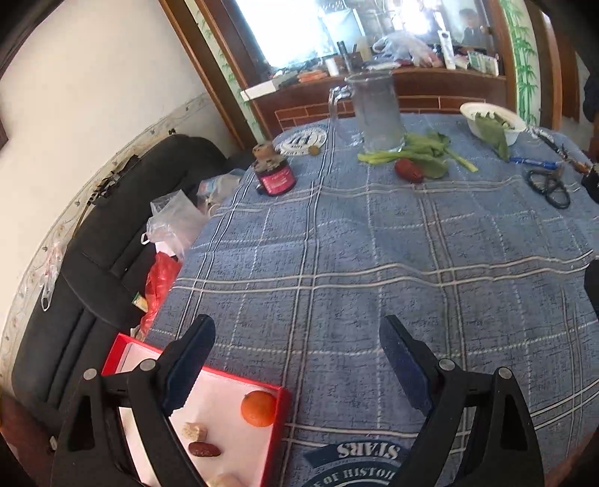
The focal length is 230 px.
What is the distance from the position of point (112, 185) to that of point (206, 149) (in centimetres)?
54.3

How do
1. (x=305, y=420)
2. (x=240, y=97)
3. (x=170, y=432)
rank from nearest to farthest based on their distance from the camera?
(x=170, y=432)
(x=305, y=420)
(x=240, y=97)

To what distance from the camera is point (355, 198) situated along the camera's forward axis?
1.011 ft

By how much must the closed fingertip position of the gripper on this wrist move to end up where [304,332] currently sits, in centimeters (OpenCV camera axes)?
(0.7, 4.0, 8.1)

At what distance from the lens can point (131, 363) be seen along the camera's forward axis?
232 mm

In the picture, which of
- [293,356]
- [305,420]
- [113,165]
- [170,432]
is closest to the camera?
[170,432]

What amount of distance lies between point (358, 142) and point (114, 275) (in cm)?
100.2

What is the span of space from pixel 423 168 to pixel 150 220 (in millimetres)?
745

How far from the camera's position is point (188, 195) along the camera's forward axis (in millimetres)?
994

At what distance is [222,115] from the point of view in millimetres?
1171

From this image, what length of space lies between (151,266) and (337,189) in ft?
2.874

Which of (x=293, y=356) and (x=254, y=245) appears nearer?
(x=293, y=356)

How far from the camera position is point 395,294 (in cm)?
20.1

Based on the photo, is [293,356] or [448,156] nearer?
[293,356]

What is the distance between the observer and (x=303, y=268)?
0.261 meters

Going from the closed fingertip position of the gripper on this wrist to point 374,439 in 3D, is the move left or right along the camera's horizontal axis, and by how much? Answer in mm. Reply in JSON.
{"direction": "right", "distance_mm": 59}

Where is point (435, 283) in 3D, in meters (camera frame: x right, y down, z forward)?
(0.132, 0.028, 0.191)

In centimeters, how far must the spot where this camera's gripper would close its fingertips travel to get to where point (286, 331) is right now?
9.8

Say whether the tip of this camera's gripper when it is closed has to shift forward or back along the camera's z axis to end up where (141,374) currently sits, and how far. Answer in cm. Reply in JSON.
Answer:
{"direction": "back", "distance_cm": 7.0}

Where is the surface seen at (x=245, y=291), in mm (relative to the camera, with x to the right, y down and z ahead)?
(-63, 45, 270)

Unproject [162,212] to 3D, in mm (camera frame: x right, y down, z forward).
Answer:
(-440, -135, 654)

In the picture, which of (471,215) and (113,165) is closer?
(471,215)

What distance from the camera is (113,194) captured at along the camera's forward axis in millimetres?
783

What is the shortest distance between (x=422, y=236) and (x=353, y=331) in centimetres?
13.0

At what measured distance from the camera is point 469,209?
224mm

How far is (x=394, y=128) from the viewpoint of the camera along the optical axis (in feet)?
1.046

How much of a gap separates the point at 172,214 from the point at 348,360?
27.04 inches
